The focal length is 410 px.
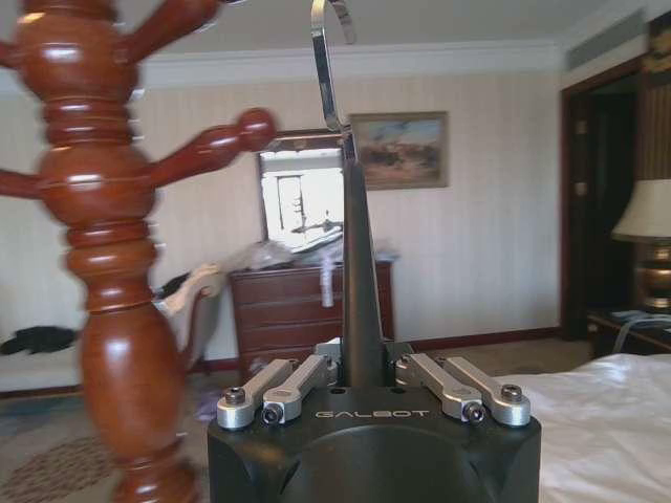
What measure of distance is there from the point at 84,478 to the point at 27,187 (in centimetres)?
245.4

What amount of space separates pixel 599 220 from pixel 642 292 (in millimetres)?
1211

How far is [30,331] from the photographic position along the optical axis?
3188mm

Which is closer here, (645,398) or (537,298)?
(645,398)

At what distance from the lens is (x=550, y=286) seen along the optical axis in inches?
143.54

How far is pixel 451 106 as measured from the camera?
11.101ft

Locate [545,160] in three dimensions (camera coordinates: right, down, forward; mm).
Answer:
(1770, -816, 3501)

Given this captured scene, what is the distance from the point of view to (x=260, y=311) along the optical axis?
2953 mm

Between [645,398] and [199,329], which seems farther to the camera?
[199,329]

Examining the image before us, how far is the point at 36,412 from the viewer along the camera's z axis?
9.470 feet

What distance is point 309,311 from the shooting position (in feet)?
9.78

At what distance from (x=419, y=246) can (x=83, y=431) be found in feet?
9.04

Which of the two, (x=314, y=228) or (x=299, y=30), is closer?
(x=299, y=30)

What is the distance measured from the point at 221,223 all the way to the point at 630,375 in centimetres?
280.3

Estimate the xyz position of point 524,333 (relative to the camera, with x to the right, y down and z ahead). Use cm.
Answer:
(166.5, 68.8, 366.7)

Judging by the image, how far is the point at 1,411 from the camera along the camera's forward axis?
2.94 m

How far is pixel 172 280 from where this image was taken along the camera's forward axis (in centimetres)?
327.6
